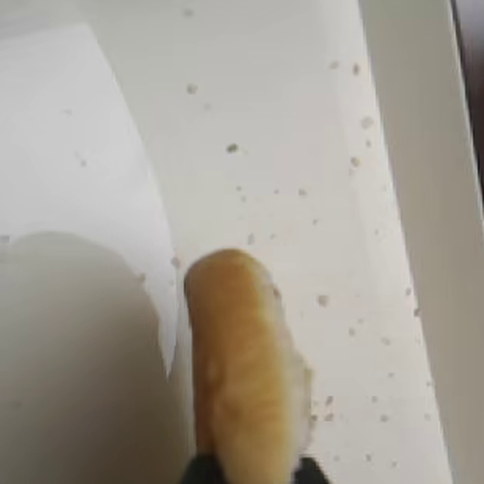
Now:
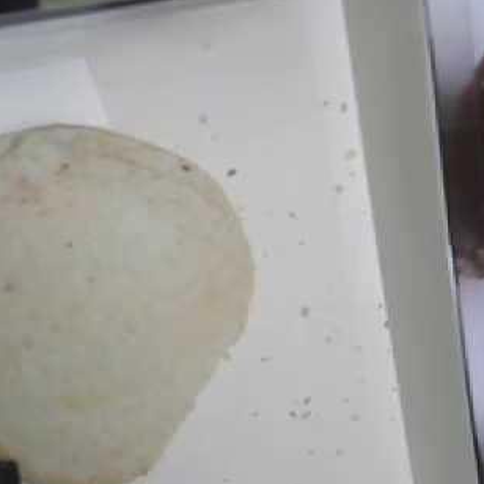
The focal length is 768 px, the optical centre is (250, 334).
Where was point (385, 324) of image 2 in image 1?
[415, 312]
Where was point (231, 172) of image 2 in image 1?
[231, 147]
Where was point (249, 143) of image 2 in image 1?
[250, 116]
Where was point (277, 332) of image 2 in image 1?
[292, 327]
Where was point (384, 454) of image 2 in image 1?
[419, 457]
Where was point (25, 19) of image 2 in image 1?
out of view
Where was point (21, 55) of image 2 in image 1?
out of view
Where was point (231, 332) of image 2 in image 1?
hidden
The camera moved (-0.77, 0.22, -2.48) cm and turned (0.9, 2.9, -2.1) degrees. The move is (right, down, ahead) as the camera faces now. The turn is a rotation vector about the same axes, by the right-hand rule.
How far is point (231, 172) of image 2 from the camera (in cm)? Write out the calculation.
Match in image 1: (231, 147)
Lens distortion: small
With the camera's turn undone = (231, 147) rotated by (-0.9, -2.9, 2.1) degrees = (199, 158)
Parallax in x = 199 − 231 = -32 px
Pixels from centre = 199 − 250 = -51 px
Depth = (focal length × move right − pixels from centre × move ahead) ÷ parallax = (768 × (-0.77) − (-51) × (-2.48)) ÷ (-32) = (-591.36 − 126.48) ÷ (-32) = -717.84 ÷ (-32) = 22.4 cm
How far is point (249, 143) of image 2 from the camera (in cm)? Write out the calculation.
Match in image 1: (250, 116)
Lens distortion: small
With the camera's turn undone = (250, 116) rotated by (-0.9, -2.9, 2.1) degrees = (219, 128)
Parallax in x = 219 − 249 = -30 px
Pixels from centre = 219 − 250 = -31 px
Depth = (focal length × move right − pixels from centre × move ahead) ÷ parallax = (768 × (-0.77) − (-31) × (-2.48)) ÷ (-30) = (-591.36 − 76.88) ÷ (-30) = -668.24 ÷ (-30) = 22.3 cm
